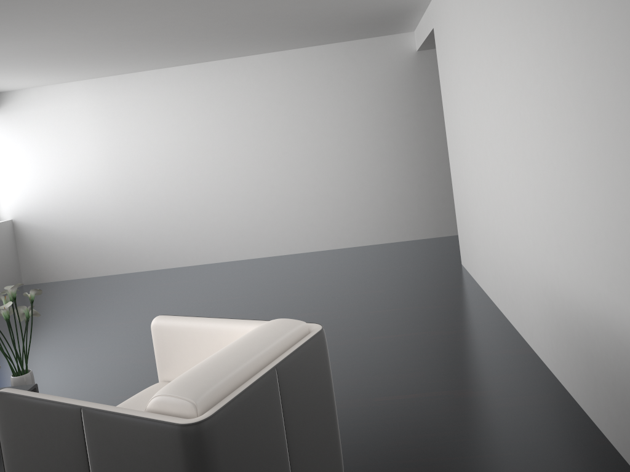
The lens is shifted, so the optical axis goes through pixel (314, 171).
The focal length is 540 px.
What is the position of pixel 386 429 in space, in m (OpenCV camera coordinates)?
(0.33, 1.18, 2.48)

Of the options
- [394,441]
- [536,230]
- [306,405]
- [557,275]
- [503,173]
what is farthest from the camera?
[503,173]

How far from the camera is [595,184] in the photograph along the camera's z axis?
1993mm

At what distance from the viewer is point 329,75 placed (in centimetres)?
657

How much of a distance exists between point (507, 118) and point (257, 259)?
170 inches

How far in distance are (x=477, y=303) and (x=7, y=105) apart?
6149 millimetres

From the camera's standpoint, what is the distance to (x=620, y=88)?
5.65ft

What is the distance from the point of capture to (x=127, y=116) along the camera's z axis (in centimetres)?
680

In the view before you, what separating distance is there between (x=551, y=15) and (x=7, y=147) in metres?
6.82

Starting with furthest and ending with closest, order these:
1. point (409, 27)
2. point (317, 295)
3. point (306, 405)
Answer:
point (409, 27) > point (317, 295) > point (306, 405)

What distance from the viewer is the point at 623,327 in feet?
6.29

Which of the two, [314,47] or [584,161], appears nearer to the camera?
[584,161]

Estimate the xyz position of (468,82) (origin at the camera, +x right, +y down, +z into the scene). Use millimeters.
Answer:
(1105, -637, 3899)

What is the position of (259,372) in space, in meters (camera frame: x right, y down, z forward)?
(-0.17, 0.63, 1.68)

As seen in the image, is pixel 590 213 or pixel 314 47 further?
pixel 314 47

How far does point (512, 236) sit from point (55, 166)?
581 centimetres

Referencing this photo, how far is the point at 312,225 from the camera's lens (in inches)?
264

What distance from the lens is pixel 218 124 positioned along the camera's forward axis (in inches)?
264

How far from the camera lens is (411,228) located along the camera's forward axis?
662 centimetres

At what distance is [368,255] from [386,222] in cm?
69

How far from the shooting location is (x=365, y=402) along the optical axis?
275 cm

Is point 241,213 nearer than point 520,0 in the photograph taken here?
No

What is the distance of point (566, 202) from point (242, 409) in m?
1.59
